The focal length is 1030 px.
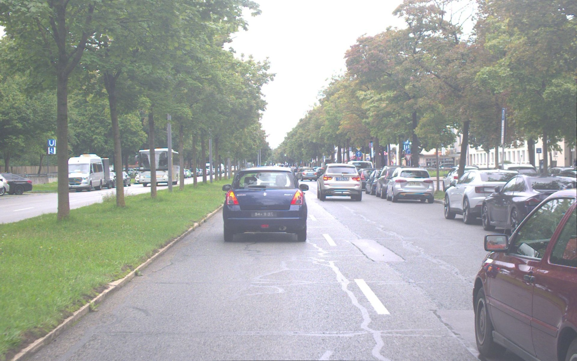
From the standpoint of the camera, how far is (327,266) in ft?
51.8

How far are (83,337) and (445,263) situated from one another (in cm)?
830

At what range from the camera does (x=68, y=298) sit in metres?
10.1

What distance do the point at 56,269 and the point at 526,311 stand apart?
7949mm

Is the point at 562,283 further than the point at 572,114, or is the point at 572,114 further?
the point at 572,114

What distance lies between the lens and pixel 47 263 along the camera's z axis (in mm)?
13661

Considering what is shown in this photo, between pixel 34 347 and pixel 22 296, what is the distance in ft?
6.61

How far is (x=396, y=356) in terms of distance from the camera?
827 centimetres

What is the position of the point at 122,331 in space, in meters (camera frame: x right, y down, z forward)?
(-1.52, 1.42, 9.50)

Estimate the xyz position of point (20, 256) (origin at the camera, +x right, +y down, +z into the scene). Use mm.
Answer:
(-3718, 1102, 14398)

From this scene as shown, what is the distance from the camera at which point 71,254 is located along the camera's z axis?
1447 centimetres

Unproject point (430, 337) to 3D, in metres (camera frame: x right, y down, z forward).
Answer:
(1.28, 1.42, 9.17)

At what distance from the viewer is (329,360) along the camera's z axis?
8.19 m

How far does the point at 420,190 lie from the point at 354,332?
35.0 m

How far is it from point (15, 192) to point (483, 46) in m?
38.2

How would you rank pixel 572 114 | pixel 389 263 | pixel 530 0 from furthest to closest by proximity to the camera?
pixel 572 114 → pixel 530 0 → pixel 389 263

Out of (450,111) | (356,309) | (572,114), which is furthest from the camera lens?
(450,111)

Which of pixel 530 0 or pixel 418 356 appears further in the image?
pixel 530 0

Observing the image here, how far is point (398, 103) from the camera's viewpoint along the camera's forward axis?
190 feet

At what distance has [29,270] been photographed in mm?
13191

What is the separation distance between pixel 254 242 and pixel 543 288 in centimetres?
1422

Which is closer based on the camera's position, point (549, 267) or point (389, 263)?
point (549, 267)

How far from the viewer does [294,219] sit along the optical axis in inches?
767
